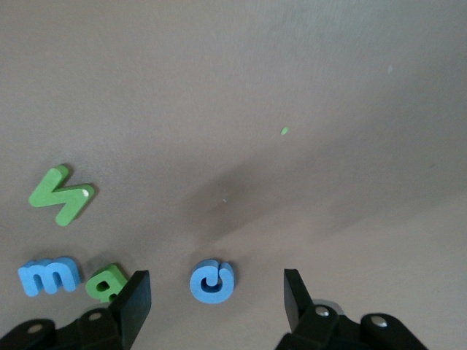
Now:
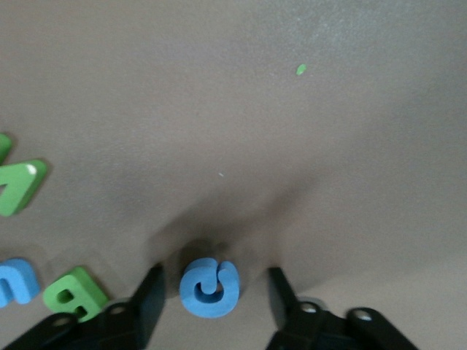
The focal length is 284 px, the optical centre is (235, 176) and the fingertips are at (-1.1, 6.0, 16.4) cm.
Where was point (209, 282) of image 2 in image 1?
[212, 278]
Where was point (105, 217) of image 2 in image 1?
[135, 228]
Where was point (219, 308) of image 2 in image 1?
[218, 297]
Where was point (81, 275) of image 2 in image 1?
[115, 271]
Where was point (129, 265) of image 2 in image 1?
[151, 263]
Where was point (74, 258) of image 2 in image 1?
[110, 258]
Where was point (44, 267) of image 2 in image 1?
[85, 264]
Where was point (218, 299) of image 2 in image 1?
[218, 290]
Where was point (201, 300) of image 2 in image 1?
[205, 290]
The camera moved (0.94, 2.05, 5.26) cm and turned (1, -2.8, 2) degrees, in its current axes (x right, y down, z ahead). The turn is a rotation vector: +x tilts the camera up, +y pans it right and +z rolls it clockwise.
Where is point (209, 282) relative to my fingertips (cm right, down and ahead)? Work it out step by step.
Match in image 1: (212, 278)
Lens distortion: small
With the camera's turn undone = (212, 278) rotated by (-1, 2.8, -2) degrees = (229, 284)
Disparity in x = 229 - 209 = 20 px
Pixels from centre = 229 - 235 = -6 px
Depth = (focal length × move right - pixels from centre × move ahead) / disparity = (284 × 0.94 - (-6) × 5.26) / 20 = (266.96 - (-31.56)) / 20 = 298.52 / 20 = 14.9 cm
Right of the camera = (x - centre x) × depth / focal length = (209 - 235) × 14.9 / 284 = -1.4 cm
Down from the camera = (y - centre y) × depth / focal length = (282 - 176) × 14.9 / 284 = 5.6 cm
Offset = (right, down, depth) - fingertips = (-1.4, 5.6, 14.9) - (-1.1, 6.0, 16.4) = (-0.3, -0.4, -1.5) cm
Would the fingertips close on that exact spot? yes
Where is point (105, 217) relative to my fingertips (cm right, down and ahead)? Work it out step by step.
Match in image 1: (135, 228)
Lens distortion: small
With the camera's turn undone = (135, 228) rotated by (-1, 2.8, -2) degrees = (152, 235)
Disparity in x = 152 - 105 = 47 px
Pixels from centre = 152 - 235 = -83 px
Depth = (focal length × move right - pixels from centre × move ahead) / disparity = (284 × 0.94 - (-83) × 5.26) / 47 = (266.96 - (-436.58)) / 47 = 703.54 / 47 = 15.0 cm
Right of the camera = (x - centre x) × depth / focal length = (105 - 235) × 15.0 / 284 = -6.9 cm
Down from the camera = (y - centre y) × depth / focal length = (217 - 176) × 15.0 / 284 = 2.2 cm
Offset = (right, down, depth) - fingertips = (-6.9, 2.2, 15.0) - (-1.1, 6.0, 16.4) = (-5.8, -3.8, -1.4) cm
Would the fingertips close on that exact spot? no
